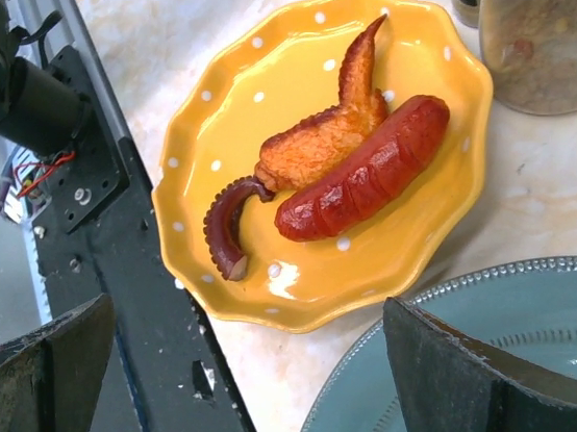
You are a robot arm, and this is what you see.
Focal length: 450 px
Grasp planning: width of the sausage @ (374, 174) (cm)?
2.8 centimetres.

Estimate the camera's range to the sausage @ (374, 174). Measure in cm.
20.1 centimetres.

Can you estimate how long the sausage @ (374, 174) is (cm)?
9.1 centimetres.

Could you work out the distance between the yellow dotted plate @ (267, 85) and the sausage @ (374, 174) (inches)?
4.6 inches.

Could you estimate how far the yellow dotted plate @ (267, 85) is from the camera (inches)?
11.2 inches.

